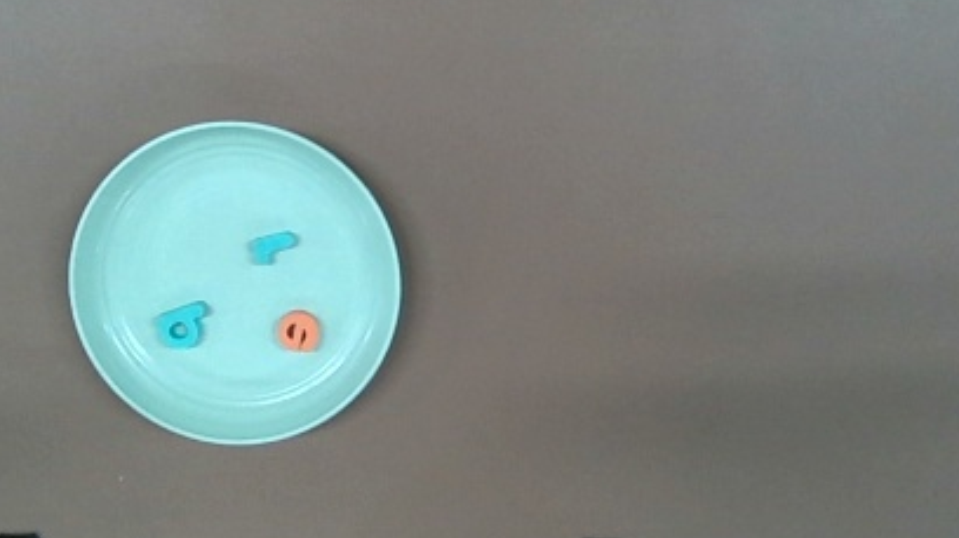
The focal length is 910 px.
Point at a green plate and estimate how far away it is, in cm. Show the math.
Pixel: (153, 261)
Endpoints: (69, 284), (403, 284)
Apparent size = 403 - 69 = 334 px
True size ≈ 20.1 cm
Depth = focal length * true size / apparent size = 910 * 20.1 / 334 = 54.8 cm
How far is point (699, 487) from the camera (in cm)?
58.9
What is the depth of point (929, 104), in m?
0.55
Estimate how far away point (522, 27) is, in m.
0.54
